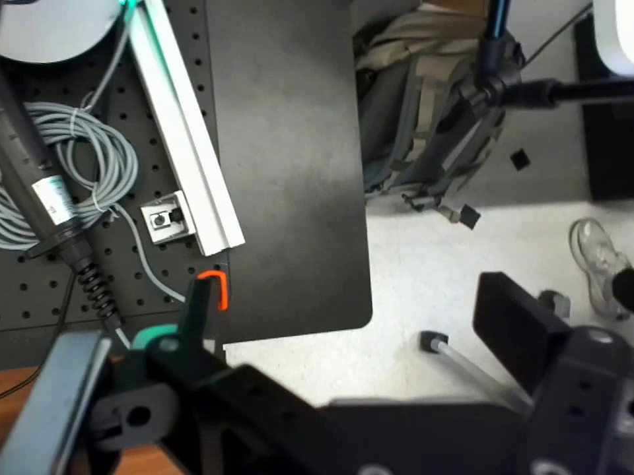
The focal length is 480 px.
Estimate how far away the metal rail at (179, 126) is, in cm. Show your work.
Real span ≈ 4.0 cm
Edge pixels: (161, 133), (203, 119)
Span in the image = √((203 - 161)² + (133 - 119)²) = 44 px
Depth = focal length · real span / span in the image = 480 · 4.0 / 44 = 43.6 cm
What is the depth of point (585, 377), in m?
0.09
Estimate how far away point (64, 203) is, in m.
0.40
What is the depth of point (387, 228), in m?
1.34
